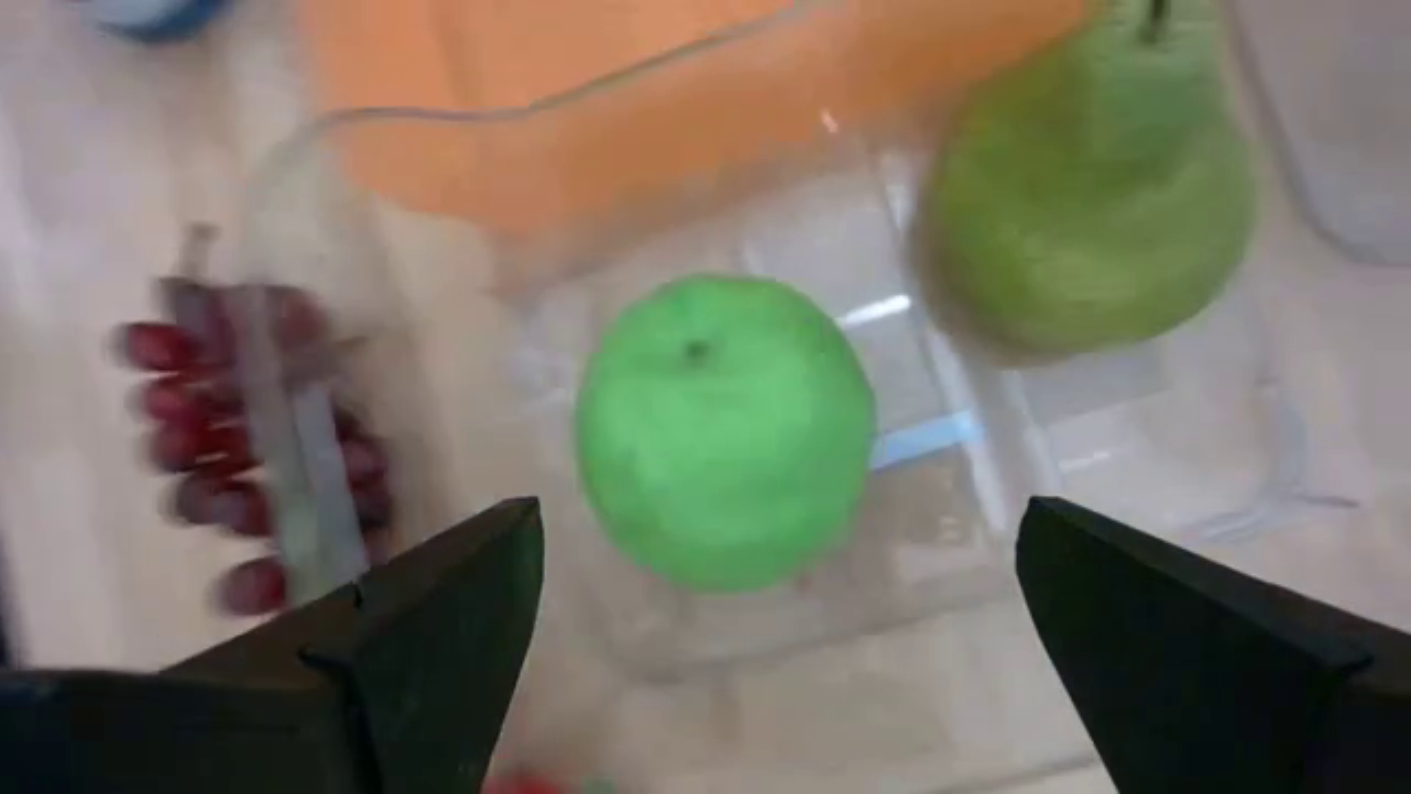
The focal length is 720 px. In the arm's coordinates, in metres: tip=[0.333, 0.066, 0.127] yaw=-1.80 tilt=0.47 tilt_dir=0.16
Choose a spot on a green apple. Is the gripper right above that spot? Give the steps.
Green apple: pixel (724, 431)
Where the gripper would land: (802, 499)
Gap right in the picture: about -0.017 m
Gap up in the picture: about 0.016 m
Picture right, in the arm's axes = (cos(yaw), sin(yaw)) = (cos(-1.80), sin(-1.80)) = (-0.227, -0.974)
Picture up, in the arm's axes = (-sin(yaw), cos(yaw)) = (0.974, -0.227)
Move = gap right * picture right + gap up * picture up = -0.017 * (-0.227, -0.974) + 0.016 * (0.974, -0.227) = (0.019, 0.013) m
Target = tip + move = (0.333, 0.066) + (0.019, 0.013) = (0.352, 0.079) m
Distance to move = sqrt(0.019^2 + 0.013^2) = 0.023 m
Lined up (within 0.02 m)? 0.023 >= 0.02, so no
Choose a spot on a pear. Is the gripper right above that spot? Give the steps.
Pear: pixel (1096, 197)
Where the gripper would land: (802, 499)
Gap right in the picture: about 0.070 m
Gap up in the picture: about 0.072 m
Picture right, in the arm's axes = (cos(yaw), sin(yaw)) = (cos(-1.80), sin(-1.80)) = (-0.227, -0.974)
Picture up, in the arm's axes = (-sin(yaw), cos(yaw)) = (0.974, -0.227)
Move = gap right * picture right + gap up * picture up = 0.070 * (-0.227, -0.974) + 0.072 * (0.974, -0.227) = (0.054, -0.085) m
Target = tip + move = (0.333, 0.066) + (0.054, -0.085) = (0.387, -0.019) m
Distance to move = sqrt(0.054^2 + (-0.085)^2) = 0.101 m
Lined up (within 0.02 m)? 0.101 >= 0.02, so no
